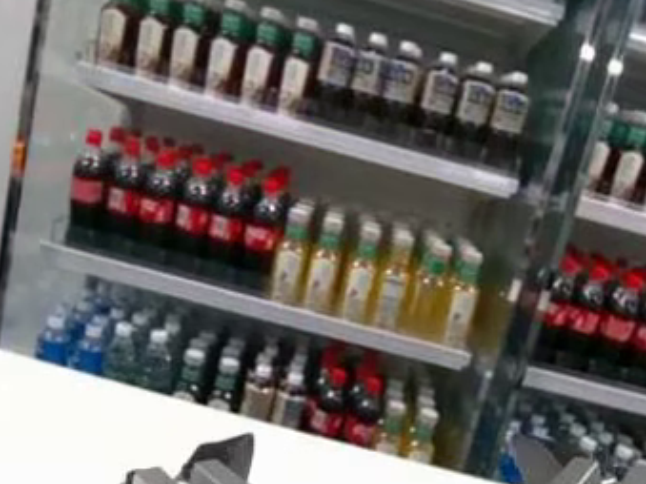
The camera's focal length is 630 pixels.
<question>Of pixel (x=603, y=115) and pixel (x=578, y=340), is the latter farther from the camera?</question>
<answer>Yes</answer>
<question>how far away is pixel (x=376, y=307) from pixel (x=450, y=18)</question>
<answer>The distance separating pixel (x=450, y=18) and pixel (x=376, y=307) is roughly 2.0 feet.</answer>
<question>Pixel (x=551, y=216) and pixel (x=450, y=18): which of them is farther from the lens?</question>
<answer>In terms of distance to the camera, between pixel (x=551, y=216) and pixel (x=450, y=18) the larger belongs to pixel (x=450, y=18).</answer>
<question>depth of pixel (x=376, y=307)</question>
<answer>Relative to the camera, pixel (x=376, y=307) sits at a depth of 4.2 feet.</answer>
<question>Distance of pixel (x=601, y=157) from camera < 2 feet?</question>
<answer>No</answer>
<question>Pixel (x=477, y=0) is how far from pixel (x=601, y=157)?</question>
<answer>As the crow flies, pixel (x=601, y=157) to pixel (x=477, y=0) is 1.3 feet.</answer>
